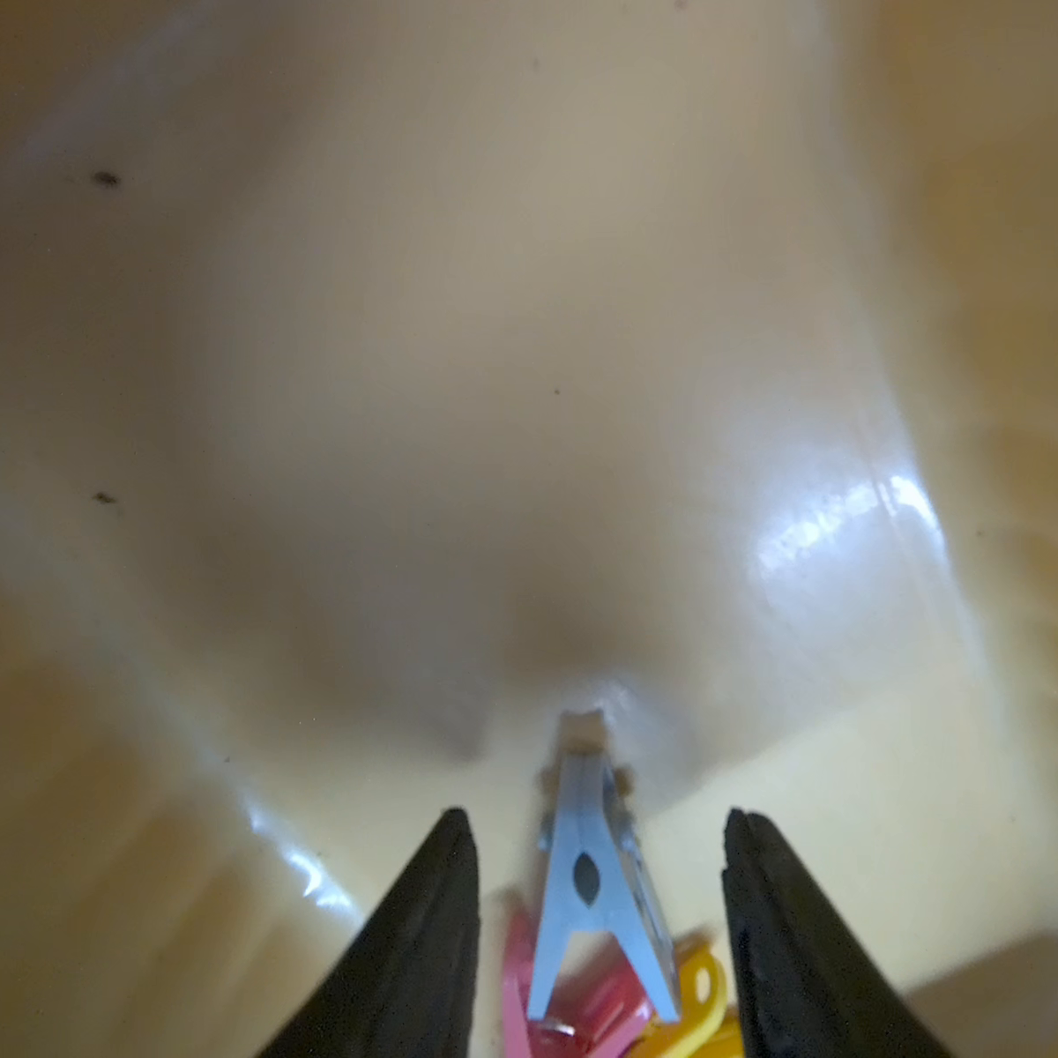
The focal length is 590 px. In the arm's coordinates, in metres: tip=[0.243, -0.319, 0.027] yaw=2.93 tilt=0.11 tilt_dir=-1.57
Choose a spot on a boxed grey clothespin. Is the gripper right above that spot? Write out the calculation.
Boxed grey clothespin: at (589, 884)
Going straight down, the gripper lands at: (613, 814)
Offset right in the picture ≈ -0.004 m
Offset up in the picture ≈ -0.013 m
Picture right, in the arm's axes = (cos(yaw), sin(yaw)) = (cos(2.93), sin(2.93)) = (-0.978, 0.210)
Picture up, in the arm's axes = (-sin(yaw), cos(yaw)) = (-0.210, -0.978)
Move = offset right · picture right + offset up · picture up = -0.004 · (-0.978, 0.210) + (-0.013) · (-0.210, -0.978) = (0.007, 0.012) m
Goal = tip + move = (0.243, -0.319) + (0.007, 0.012) = (0.250, -0.307) m
Length of the move = √(0.007² + 0.012²) = 0.014 m
Lined up (within 0.02 m)? 0.014 < 0.02, so yes
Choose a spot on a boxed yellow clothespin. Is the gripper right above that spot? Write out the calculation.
Boxed yellow clothespin: at (697, 994)
Going straight down, the gripper lands at: (613, 814)
Offset right in the picture ≈ 0.017 m
Offset up in the picture ≈ -0.045 m
Picture right, in the arm's axes = (cos(yaw), sin(yaw)) = (cos(2.93), sin(2.93)) = (-0.978, 0.210)
Picture up, in the arm's axes = (-sin(yaw), cos(yaw)) = (-0.210, -0.978)
Move = offset right · picture right + offset up · picture up = 0.017 · (-0.978, 0.210) + (-0.045) · (-0.210, -0.978) = (-0.007, 0.048) m
Goal = tip + move = (0.243, -0.319) + (-0.007, 0.048) = (0.236, -0.271) m
Length of the move = √((-0.007)² + 0.048²) = 0.049 m
Lined up (within 0.02 m)? 0.049 ≥ 0.02, so no
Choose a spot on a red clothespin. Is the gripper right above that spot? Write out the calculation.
Red clothespin: at (576, 1012)
Going straight down, the gripper lands at: (613, 814)
Offset right in the picture ≈ -0.008 m
Offset up in the picture ≈ -0.053 m
Picture right, in the arm's axes = (cos(yaw), sin(yaw)) = (cos(2.93), sin(2.93)) = (-0.978, 0.210)
Picture up, in the arm's axes = (-sin(yaw), cos(yaw)) = (-0.210, -0.978)
Move = offset right · picture right + offset up · picture up = -0.008 · (-0.978, 0.210) + (-0.053) · (-0.210, -0.978) = (0.019, 0.050) m
Goal = tip + move = (0.243, -0.319) + (0.019, 0.050) = (0.262, -0.269) m
Length of the move = √(0.019² + 0.050²) = 0.053 m
Lined up (within 0.02 m)? 0.053 ≥ 0.02, so no
